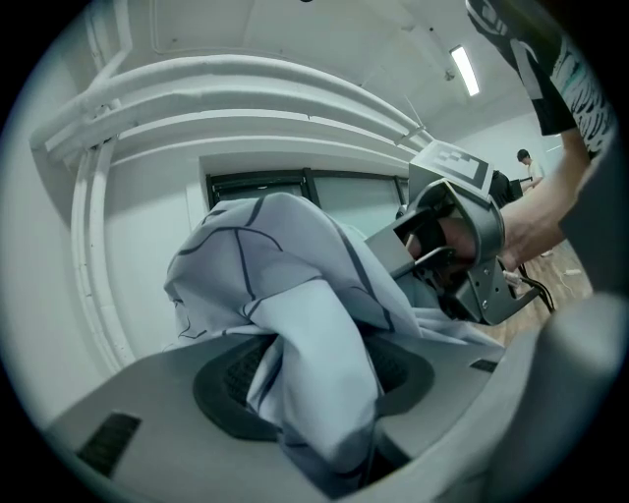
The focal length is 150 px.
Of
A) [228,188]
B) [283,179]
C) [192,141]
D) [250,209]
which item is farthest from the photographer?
[283,179]

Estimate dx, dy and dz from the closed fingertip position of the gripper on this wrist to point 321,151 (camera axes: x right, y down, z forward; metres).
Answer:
(0.072, -0.896, 1.047)

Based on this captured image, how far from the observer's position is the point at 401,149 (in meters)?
1.66

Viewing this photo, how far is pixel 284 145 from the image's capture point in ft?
3.30

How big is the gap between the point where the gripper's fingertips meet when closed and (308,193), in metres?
1.39

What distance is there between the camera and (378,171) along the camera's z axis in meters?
1.81

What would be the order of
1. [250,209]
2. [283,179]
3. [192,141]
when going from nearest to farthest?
[250,209] < [192,141] < [283,179]

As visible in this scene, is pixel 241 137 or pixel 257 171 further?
pixel 257 171

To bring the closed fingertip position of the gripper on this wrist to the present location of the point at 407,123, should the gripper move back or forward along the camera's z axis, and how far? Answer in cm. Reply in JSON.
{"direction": "forward", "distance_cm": 94.1}

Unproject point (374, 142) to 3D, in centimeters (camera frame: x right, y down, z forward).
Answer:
(71.9, -122.0, 142.8)

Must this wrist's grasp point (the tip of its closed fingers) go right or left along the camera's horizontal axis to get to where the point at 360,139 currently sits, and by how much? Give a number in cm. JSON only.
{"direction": "right", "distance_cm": 49.5}

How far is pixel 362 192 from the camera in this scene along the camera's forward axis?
1.78m

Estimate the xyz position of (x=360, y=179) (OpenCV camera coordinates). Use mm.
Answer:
(620, -904, 1788)

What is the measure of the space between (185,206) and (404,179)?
117.12 inches

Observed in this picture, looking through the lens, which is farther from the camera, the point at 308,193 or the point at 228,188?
the point at 308,193

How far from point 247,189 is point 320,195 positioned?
2.375 feet

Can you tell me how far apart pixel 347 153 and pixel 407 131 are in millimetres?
781

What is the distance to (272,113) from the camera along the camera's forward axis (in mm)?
812

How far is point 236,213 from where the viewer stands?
7.7 cm

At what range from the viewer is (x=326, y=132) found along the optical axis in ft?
3.77

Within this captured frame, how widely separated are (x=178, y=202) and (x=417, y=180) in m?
1.08

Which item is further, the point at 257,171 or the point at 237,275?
the point at 257,171

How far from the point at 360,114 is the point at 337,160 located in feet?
1.56

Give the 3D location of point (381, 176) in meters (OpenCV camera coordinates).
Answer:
(1.027, -1.072, 1.964)

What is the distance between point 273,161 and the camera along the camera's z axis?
3.617 feet

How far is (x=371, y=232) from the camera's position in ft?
5.79

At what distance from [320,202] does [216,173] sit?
0.99 meters
